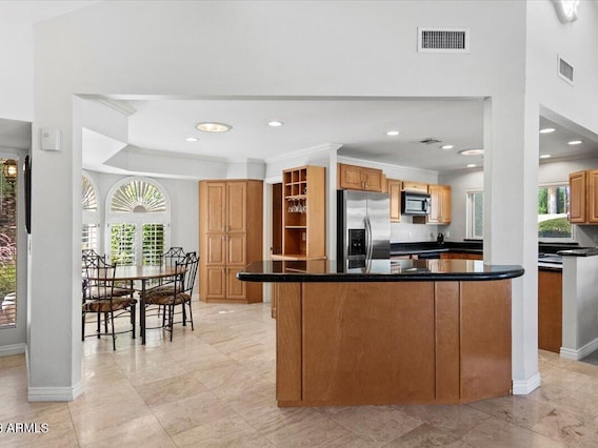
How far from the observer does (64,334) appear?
2.80m

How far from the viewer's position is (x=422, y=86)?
2816 mm

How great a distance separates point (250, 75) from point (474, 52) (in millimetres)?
1706

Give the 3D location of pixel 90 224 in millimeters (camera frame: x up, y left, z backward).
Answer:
(-8, 3250, -5931)

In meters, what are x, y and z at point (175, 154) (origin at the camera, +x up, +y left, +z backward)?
(1.13, 1.99, -6.09)

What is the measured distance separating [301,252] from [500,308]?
3489 millimetres

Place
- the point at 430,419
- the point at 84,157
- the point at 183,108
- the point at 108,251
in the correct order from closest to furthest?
1. the point at 430,419
2. the point at 183,108
3. the point at 84,157
4. the point at 108,251

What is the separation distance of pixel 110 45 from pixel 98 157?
2005mm

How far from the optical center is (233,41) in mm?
2800

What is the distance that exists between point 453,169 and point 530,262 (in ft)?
16.2

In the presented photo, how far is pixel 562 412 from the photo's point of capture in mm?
2514

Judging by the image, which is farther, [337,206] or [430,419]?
[337,206]

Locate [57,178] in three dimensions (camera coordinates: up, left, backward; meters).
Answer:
(0.34, 1.78, -2.81)

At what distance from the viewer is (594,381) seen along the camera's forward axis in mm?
3033

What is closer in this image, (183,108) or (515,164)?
(515,164)

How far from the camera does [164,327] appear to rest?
4.75m

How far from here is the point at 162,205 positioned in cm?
663

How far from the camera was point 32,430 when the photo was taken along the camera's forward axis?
2410 mm

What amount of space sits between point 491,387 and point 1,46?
4307mm

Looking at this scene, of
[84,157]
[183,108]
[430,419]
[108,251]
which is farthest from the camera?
[108,251]

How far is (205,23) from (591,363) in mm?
4479

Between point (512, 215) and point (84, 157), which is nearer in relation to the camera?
point (512, 215)

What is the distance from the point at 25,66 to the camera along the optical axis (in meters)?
2.78
